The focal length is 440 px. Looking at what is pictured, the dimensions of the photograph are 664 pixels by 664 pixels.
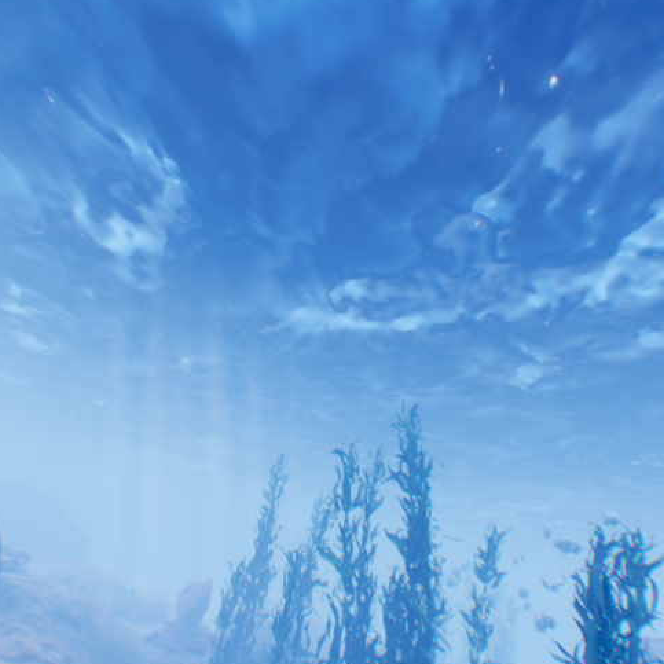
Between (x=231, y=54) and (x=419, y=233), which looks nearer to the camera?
(x=231, y=54)

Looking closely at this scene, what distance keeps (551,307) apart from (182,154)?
39.8 feet

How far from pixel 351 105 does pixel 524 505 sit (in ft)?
114

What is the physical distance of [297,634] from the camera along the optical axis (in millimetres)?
12967

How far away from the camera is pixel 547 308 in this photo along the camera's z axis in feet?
48.2

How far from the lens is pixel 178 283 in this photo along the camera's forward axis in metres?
17.2

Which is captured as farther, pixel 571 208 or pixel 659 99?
pixel 571 208

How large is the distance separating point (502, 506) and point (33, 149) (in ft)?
128

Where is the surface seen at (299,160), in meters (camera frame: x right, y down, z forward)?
(-0.88, -4.42, 11.28)

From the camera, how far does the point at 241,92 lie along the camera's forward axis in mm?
9959

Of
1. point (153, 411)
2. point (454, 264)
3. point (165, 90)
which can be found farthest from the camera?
point (153, 411)

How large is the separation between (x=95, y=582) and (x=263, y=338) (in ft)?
72.3

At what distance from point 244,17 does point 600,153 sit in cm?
797

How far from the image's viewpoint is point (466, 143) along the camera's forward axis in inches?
402

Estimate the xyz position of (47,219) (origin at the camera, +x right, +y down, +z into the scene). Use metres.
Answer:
(-10.26, -4.06, 15.12)

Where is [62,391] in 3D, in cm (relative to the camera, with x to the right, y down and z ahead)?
(-2141, 468, 3339)

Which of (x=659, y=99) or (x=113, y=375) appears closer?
(x=659, y=99)

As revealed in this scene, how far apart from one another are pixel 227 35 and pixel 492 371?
15.3 meters

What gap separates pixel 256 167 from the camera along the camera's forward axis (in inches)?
460

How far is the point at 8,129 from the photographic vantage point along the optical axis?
1193 centimetres

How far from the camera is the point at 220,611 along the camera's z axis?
13777 mm

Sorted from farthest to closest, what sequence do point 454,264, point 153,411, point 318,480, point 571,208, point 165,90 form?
point 318,480, point 153,411, point 454,264, point 571,208, point 165,90

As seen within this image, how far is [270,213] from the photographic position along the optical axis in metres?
13.1
